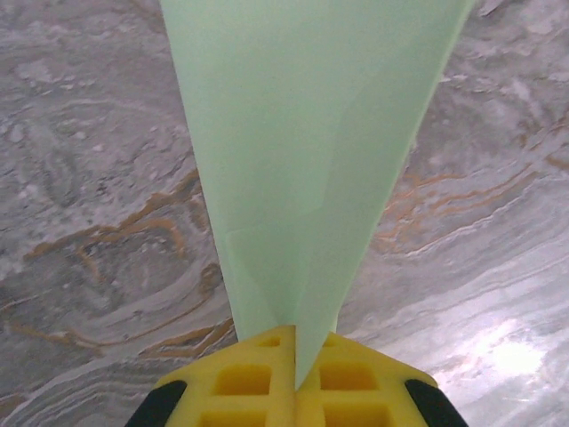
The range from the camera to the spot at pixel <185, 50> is 116 millimeters.
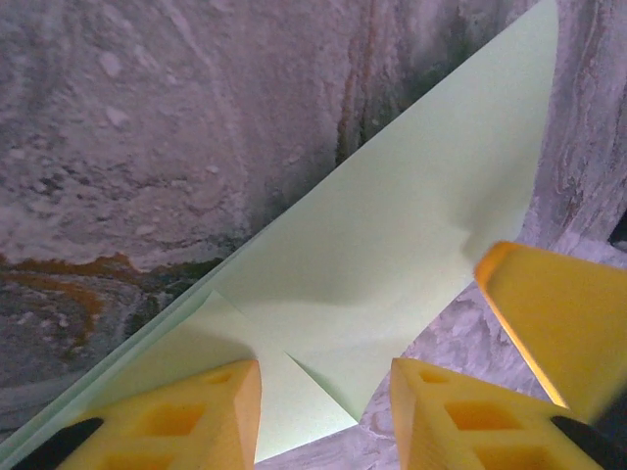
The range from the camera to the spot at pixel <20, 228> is 54 millimeters.
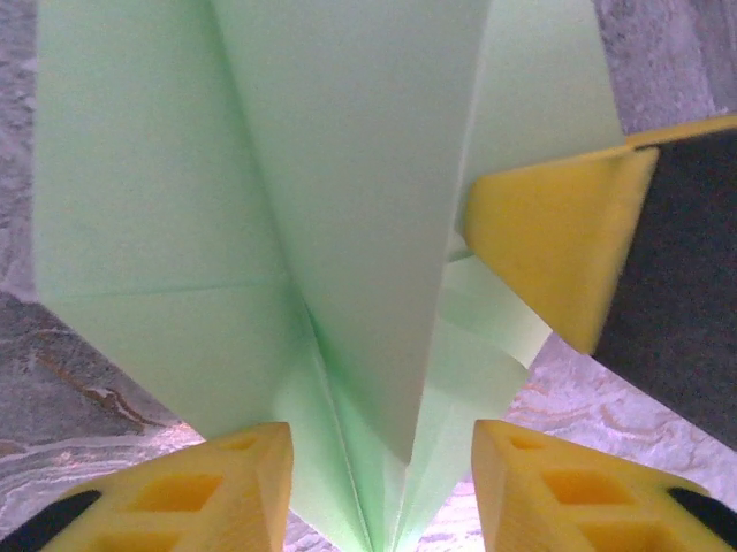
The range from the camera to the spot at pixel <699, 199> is 67 millimeters.
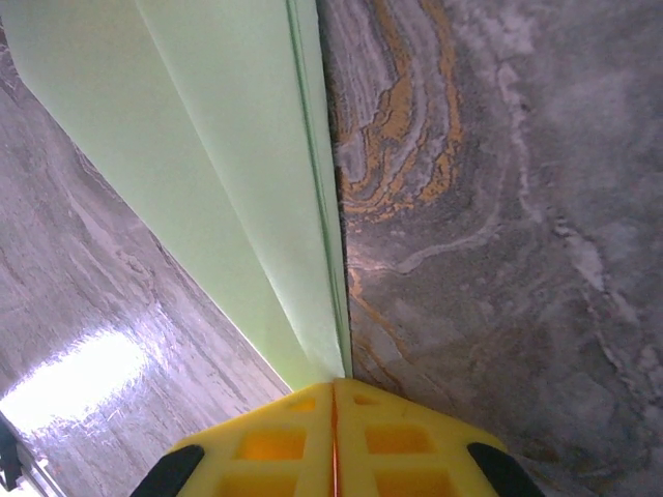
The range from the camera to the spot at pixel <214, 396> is 124 millimeters.
